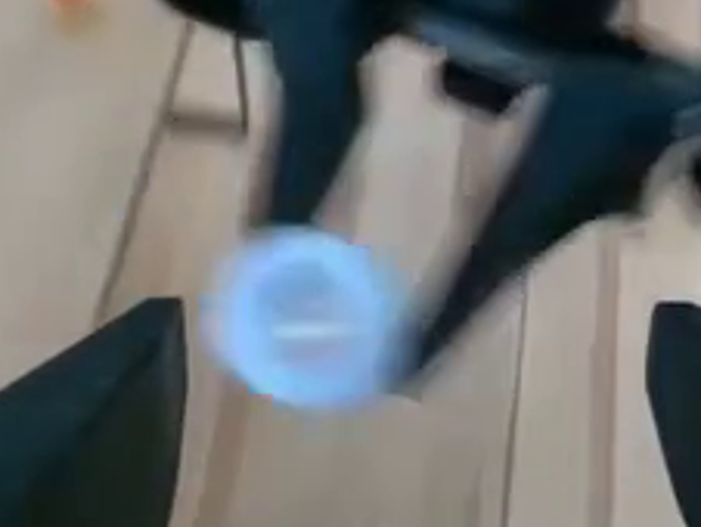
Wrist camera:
How far off is the white cap at pixel x=305, y=308 from whoever took this picture? -> Approx. 181 mm.
What's the white cap at pixel x=305, y=308's width? -> Approx. 37 mm.
